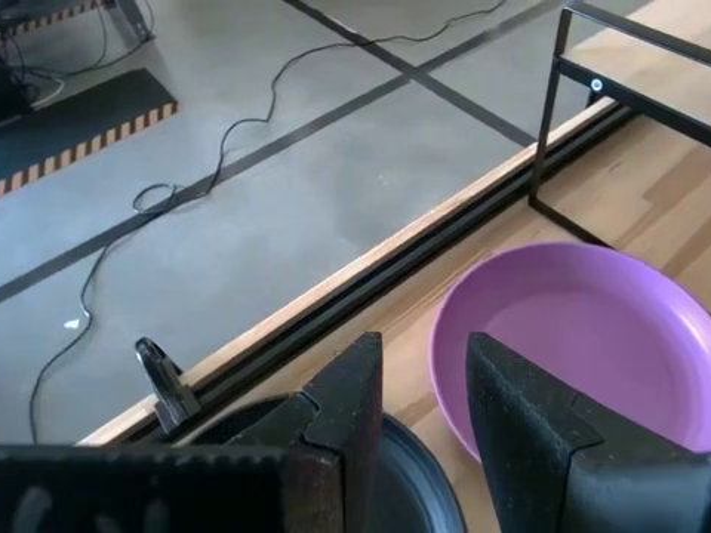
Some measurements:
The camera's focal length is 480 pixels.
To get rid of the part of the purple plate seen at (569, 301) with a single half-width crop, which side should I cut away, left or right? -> right
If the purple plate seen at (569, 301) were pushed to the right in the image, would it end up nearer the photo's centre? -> no
